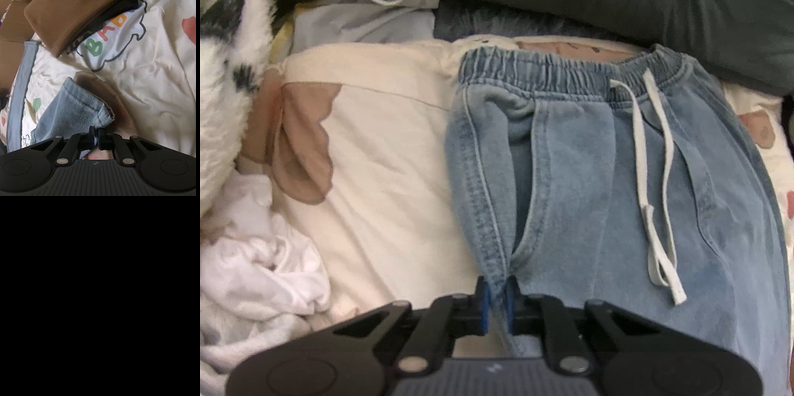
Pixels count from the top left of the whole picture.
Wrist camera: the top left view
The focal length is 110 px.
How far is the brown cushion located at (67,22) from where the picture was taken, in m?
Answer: roughly 0.181 metres
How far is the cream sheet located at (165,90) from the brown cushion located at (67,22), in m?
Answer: roughly 0.210 metres
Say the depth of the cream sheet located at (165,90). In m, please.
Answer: roughly 0.125 metres
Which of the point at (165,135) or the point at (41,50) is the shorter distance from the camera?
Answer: the point at (165,135)
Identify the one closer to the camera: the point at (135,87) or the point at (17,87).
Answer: the point at (135,87)
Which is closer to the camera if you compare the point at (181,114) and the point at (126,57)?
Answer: the point at (181,114)
